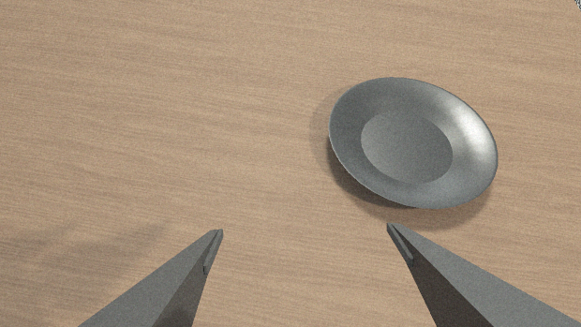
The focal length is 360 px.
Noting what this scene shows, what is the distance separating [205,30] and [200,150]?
7.93 inches

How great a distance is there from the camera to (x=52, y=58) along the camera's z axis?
435 millimetres

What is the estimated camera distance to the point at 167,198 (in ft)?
1.10

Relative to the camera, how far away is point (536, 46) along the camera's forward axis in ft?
1.67

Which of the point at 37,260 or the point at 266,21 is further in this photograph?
the point at 266,21

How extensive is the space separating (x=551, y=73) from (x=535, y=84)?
0.04m

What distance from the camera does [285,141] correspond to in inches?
15.09

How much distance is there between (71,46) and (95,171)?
0.20 metres

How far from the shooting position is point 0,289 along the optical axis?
0.28 metres

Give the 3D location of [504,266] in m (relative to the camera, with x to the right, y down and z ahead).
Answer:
(0.186, 0.090, 0.317)

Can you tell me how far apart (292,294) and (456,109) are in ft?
0.88

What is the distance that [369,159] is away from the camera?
1.216ft

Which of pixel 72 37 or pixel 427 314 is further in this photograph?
pixel 72 37

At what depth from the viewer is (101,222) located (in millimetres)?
318

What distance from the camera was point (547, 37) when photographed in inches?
20.57

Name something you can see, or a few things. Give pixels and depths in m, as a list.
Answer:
- plate (413, 142): 0.387 m

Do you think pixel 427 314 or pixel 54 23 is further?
pixel 54 23

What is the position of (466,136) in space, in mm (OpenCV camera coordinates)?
(187, -29, 387)
